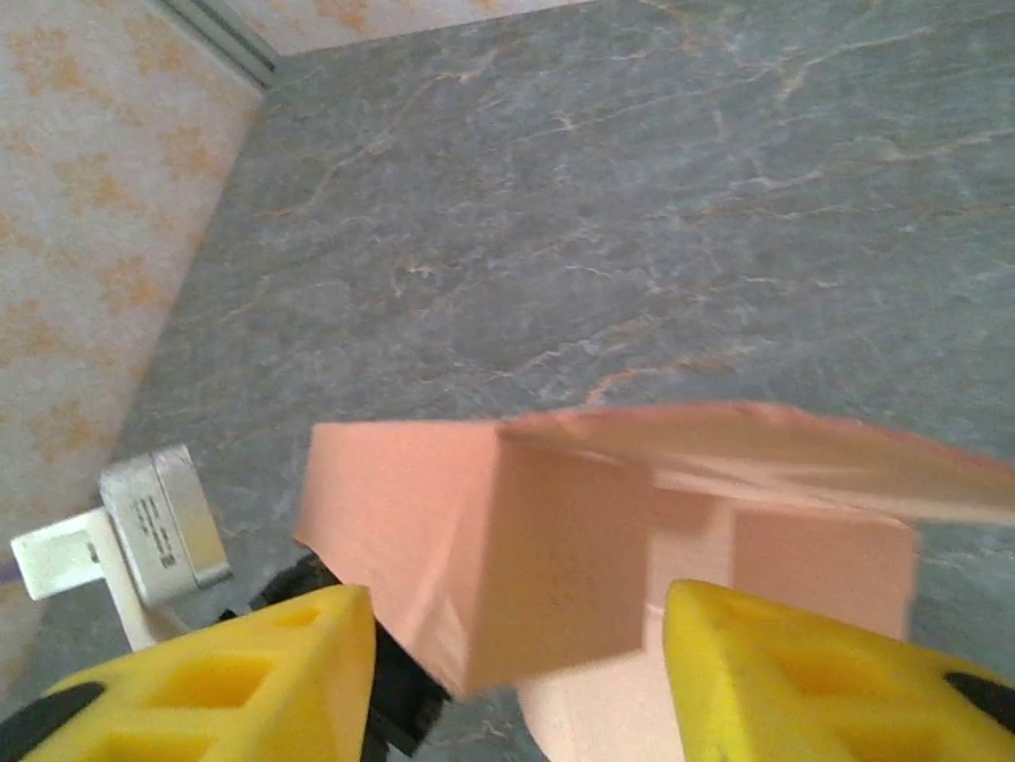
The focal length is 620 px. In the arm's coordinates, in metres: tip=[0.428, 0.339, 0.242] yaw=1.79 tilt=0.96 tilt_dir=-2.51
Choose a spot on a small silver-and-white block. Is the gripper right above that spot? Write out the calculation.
Small silver-and-white block: at (151, 524)
Going straight down, the gripper lands at: (516, 609)
Gap right in the picture ≈ -0.120 m
Gap up in the picture ≈ 0.024 m
Picture right, in the arm's axes = (cos(yaw), sin(yaw)) = (cos(1.79), sin(1.79)) = (-0.217, 0.976)
Picture up, in the arm's axes = (-sin(yaw), cos(yaw)) = (-0.976, -0.217)
Move = gap right × picture right + gap up × picture up = -0.120 × (-0.217, 0.976) + 0.024 × (-0.976, -0.217) = (0.003, -0.122) m
Target = tip + move = (0.428, 0.339) + (0.003, -0.122) = (0.431, 0.217) m
Distance to move = √(0.003² + (-0.122)²) = 0.122 m
Lined up (within 0.02 m)? 0.122 ≥ 0.02, so no
